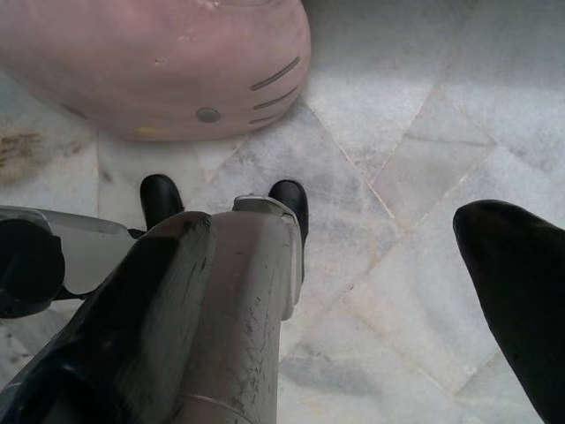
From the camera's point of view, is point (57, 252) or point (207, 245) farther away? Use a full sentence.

Depth comparison of point (207, 245) and point (57, 252): the farther is point (57, 252).

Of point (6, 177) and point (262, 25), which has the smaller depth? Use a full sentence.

Of point (262, 25) and point (6, 177), the one nearer the lens is point (262, 25).

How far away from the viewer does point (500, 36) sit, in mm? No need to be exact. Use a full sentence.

The distance from the camera to point (500, 36) is 543 mm.

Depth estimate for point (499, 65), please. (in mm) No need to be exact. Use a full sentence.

The distance between the lens and point (499, 65) is 549 mm.

